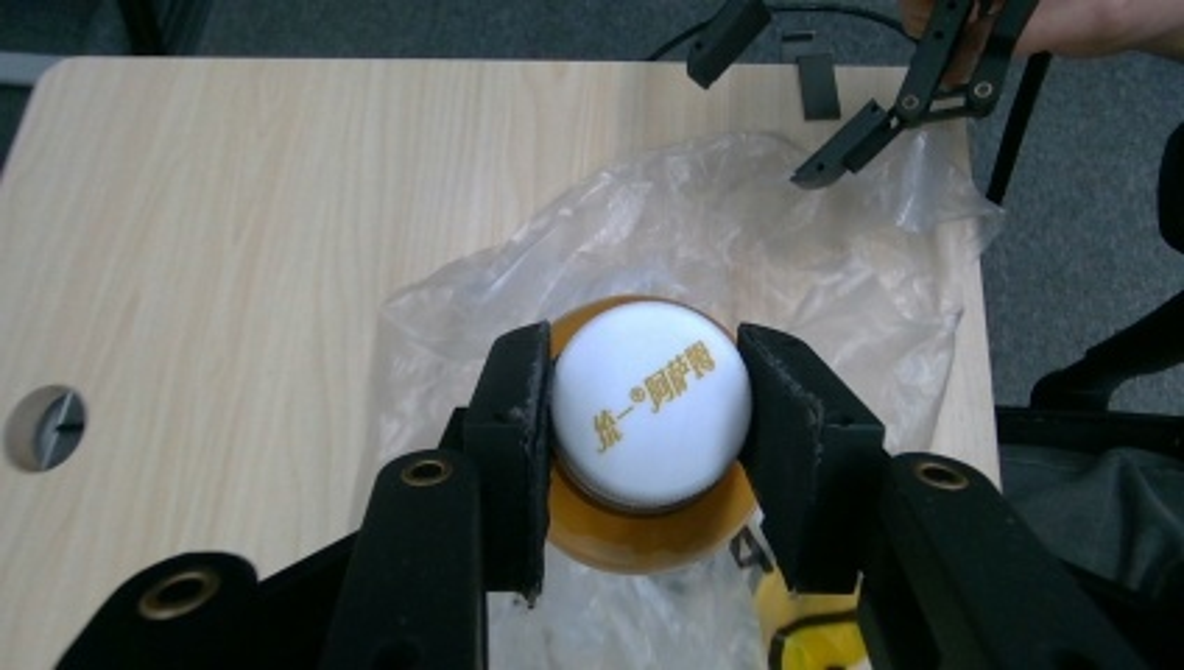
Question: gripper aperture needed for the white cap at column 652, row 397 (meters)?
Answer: Approximately 0.029 meters.

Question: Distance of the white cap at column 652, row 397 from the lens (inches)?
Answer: Depth: 3.4 inches.

